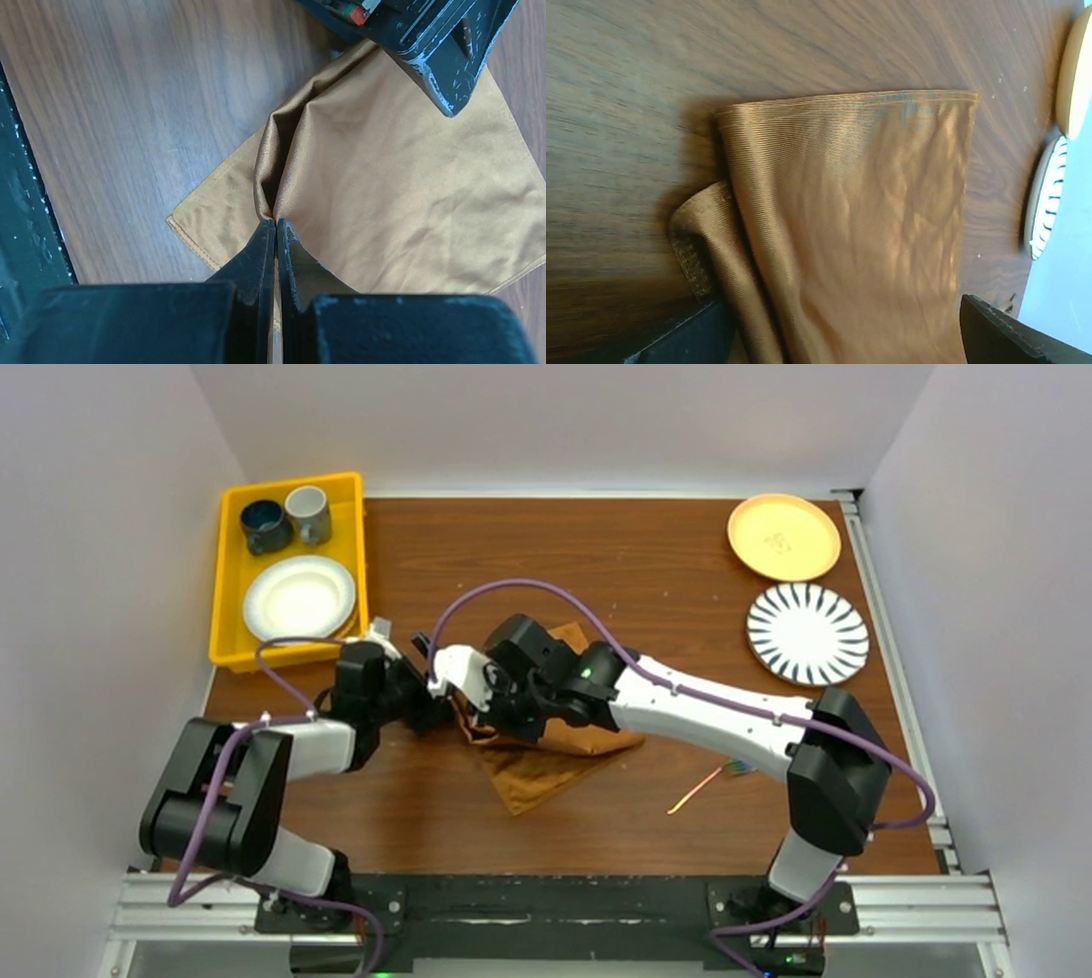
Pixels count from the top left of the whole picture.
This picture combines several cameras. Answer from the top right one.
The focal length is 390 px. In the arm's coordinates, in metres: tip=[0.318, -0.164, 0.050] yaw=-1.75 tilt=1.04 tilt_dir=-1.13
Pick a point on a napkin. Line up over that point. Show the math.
Napkin: at (862, 247)
Going straight down, the gripper lands at: (794, 285)
Offset right in the picture ≈ 0.062 m
Offset up in the picture ≈ -0.002 m
Picture right, in the arm's axes = (cos(yaw), sin(yaw)) = (cos(-1.75), sin(-1.75)) = (-0.178, -0.984)
Picture up, in the arm's axes = (-sin(yaw), cos(yaw)) = (0.984, -0.178)
Move = offset right · picture right + offset up · picture up = 0.062 · (-0.178, -0.984) + (-0.002) · (0.984, -0.178) = (-0.013, -0.061) m
Target = tip + move = (0.318, -0.164) + (-0.013, -0.061) = (0.305, -0.225) m
Length of the move = √((-0.013)² + (-0.061)²) = 0.062 m
Lined up before the move (within 0.02 m)? 0.062 ≥ 0.02, so no
